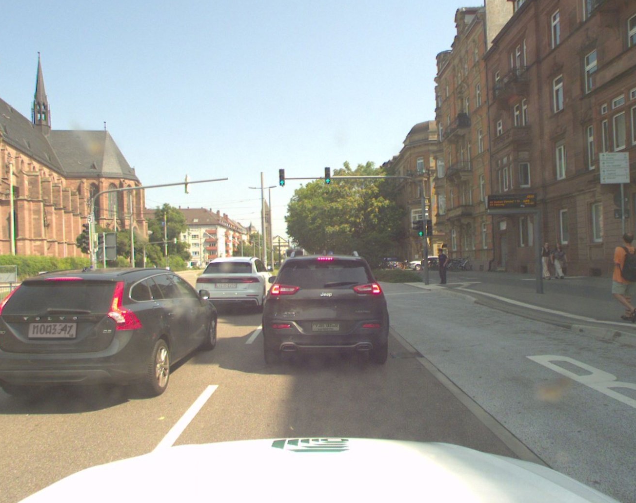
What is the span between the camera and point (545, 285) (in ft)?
61.9

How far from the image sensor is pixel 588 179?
2328cm

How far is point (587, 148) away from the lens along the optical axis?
23417mm

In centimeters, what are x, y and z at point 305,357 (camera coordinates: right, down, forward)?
(-18, 142, 640)

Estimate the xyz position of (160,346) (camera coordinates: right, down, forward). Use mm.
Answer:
(-1728, 1026, 5101)

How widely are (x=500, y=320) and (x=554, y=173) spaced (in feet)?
63.0

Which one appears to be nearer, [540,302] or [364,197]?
[540,302]

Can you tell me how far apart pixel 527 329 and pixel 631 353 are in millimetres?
2467

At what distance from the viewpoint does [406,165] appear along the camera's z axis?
66.4m

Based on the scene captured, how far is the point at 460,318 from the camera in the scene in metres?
11.2

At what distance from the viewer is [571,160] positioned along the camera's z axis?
2470 cm

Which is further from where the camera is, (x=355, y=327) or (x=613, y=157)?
(x=613, y=157)

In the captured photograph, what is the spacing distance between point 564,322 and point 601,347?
214cm

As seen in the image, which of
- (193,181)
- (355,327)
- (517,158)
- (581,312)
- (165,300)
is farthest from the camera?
(517,158)

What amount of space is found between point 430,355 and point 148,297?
4.55 metres

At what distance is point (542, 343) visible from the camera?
25.5ft

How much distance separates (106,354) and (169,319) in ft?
3.50

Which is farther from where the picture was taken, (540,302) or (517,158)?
(517,158)

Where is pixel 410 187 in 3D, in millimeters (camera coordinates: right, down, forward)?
(11914, -8101, 61939)

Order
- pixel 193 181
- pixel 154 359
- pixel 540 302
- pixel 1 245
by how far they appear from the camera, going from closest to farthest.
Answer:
pixel 154 359 < pixel 540 302 < pixel 193 181 < pixel 1 245

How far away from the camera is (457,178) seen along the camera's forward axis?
41034 millimetres

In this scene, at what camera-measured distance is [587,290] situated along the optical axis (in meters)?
16.2

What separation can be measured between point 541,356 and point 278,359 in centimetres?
376
